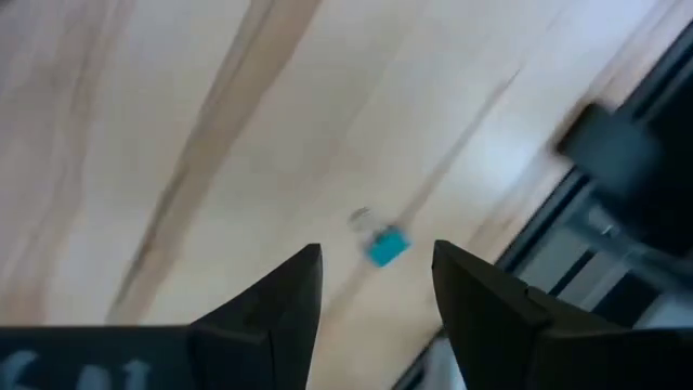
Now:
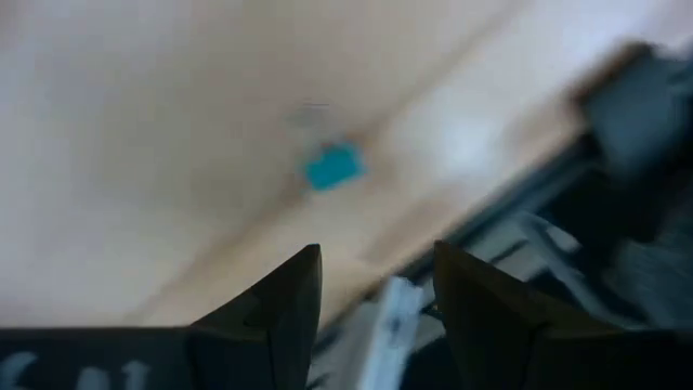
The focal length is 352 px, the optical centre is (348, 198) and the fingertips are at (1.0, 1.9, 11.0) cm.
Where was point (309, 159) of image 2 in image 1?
[369, 246]
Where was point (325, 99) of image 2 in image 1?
[374, 202]
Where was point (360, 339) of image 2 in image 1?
[441, 372]
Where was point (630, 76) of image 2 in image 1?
[588, 123]
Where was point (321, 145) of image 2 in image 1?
[375, 234]
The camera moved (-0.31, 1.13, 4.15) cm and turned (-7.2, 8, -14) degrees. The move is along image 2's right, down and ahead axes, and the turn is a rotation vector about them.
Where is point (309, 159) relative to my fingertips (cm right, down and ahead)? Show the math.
Match in image 1: (369, 246)
Lens distortion: small
With the camera's turn undone = (369, 246) rotated by (7.2, -8, 14) degrees = (313, 200)
Shift in y = 200 - 159 = 41 px
Pixels from centre = 200 - 198 = 2 px
Depth = (focal length * move down - pixels from centre * move ahead) / shift = (352 * 1.13 - 2 * 4.15) / 41 = (397.76 - 8.3) / 41 = 389.46 / 41 = 9.5 cm
Right of the camera = (x - centre x) * depth / focal length = (309 - 348) * 9.5 / 352 = -1.1 cm
Down from the camera = (y - centre y) * depth / focal length = (159 - 198) * 9.5 / 352 = -1.1 cm
Offset = (right, down, depth) - fingertips = (-1.1, -1.1, 9.5) - (1.0, 1.9, 11.0) = (-2.1, -3.0, -1.5) cm
If I closed now, would that point be between the fingertips? no
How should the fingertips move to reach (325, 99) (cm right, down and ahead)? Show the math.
Match in image 1: (374, 202)
Lens distortion: small
With the camera's turn undone = (374, 202) rotated by (7.2, -8, 14) degrees = (329, 158)
Shift in y = 158 - 99 = 59 px
Pixels from centre = 158 - 198 = -40 px
Depth = (focal length * move down - pixels from centre * move ahead) / shift = (352 * 1.13 - (-40) * 4.15) / 59 = (397.76 - (-166)) / 59 = 563.76 / 59 = 9.6 cm
Right of the camera = (x - centre x) * depth / focal length = (325 - 348) * 9.6 / 352 = -0.6 cm
Down from the camera = (y - centre y) * depth / focal length = (99 - 198) * 9.6 / 352 = -2.7 cm
Offset = (right, down, depth) - fingertips = (-0.6, -2.7, 9.6) - (1.0, 1.9, 11.0) = (-1.6, -4.6, -1.4) cm
If I closed now, would that point be between the fingertips? no
